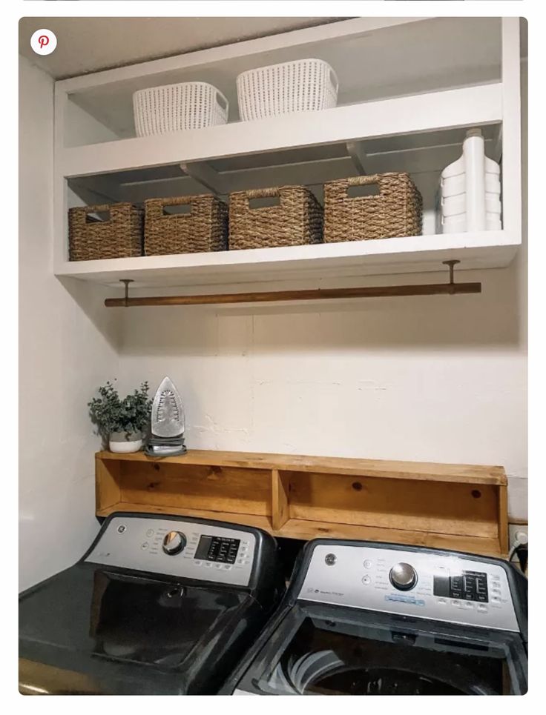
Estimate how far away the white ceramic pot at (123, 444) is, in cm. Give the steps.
Endpoints: (108, 443), (143, 442)
Real size ≈ 11.1 cm
Size in pixels = √((143 - 108)² + (443 - 442)²) = 35 px
Focal length ≈ 540 px
Depth = focal length · real size / size in pixels = 540 · 11.1 / 35 = 171.3 cm
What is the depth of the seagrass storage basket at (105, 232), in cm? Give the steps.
Endpoints: (68, 231), (143, 231)
Real size ≈ 20.9 cm
Size in pixels = 143 - 68 = 75 px
Depth = focal length · real size / size in pixels = 540 · 20.9 / 75 = 150.5 cm
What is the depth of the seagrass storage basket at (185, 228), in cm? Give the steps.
Endpoints: (143, 225), (227, 225)
Real size ≈ 22.2 cm
Size in pixels = 227 - 143 = 84 px
Depth = focal length · real size / size in pixels = 540 · 22.2 / 84 = 142.7 cm
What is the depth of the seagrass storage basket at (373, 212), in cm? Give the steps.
Endpoints: (323, 211), (422, 202)
Real size ≈ 23.3 cm
Size in pixels = √((422 - 323)² + (211 - 202)²) = 99 px
Depth = focal length · real size / size in pixels = 540 · 23.3 / 99 = 127.1 cm
